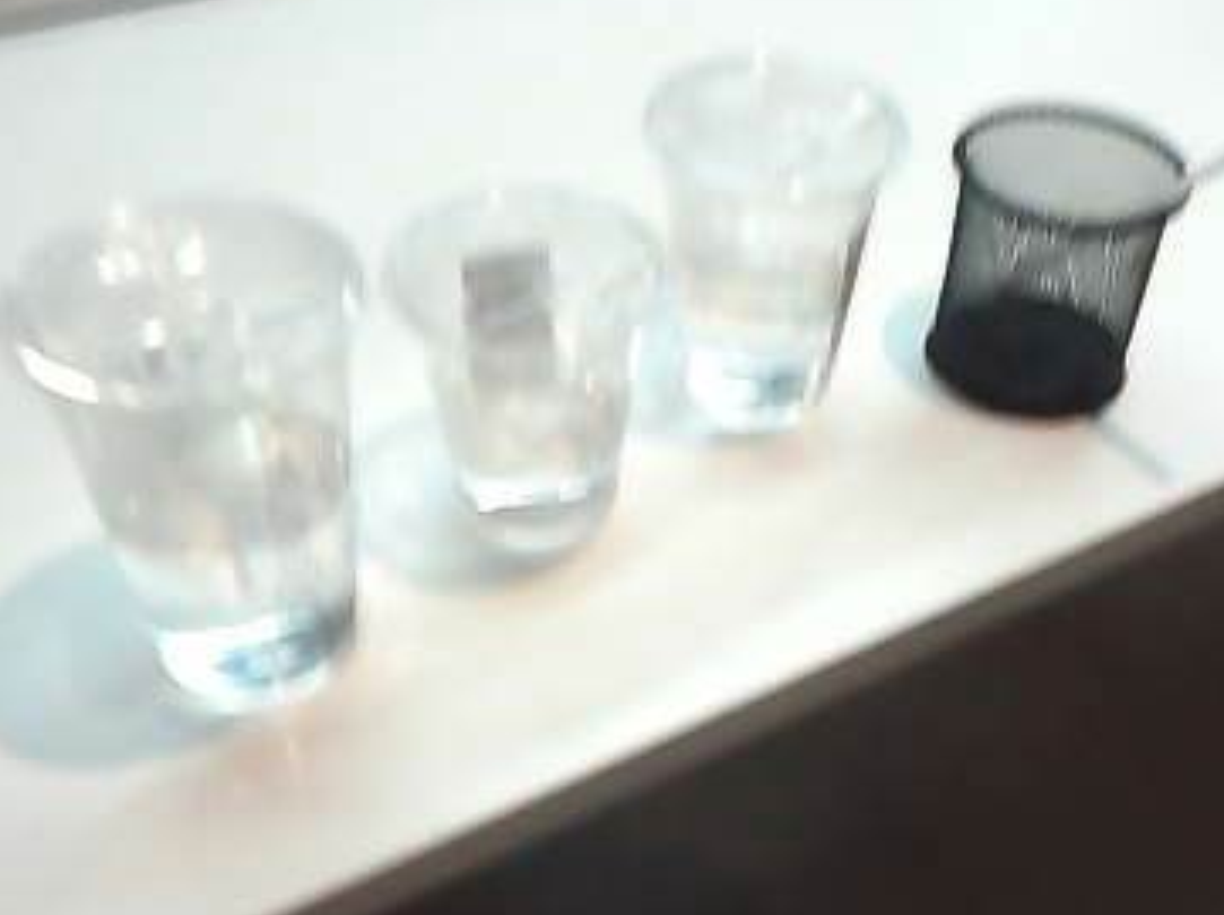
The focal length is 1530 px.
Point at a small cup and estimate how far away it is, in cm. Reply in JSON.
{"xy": [527, 282], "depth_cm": 50.3}
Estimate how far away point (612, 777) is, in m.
0.492
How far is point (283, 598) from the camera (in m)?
0.466
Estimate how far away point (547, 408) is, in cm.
49.0
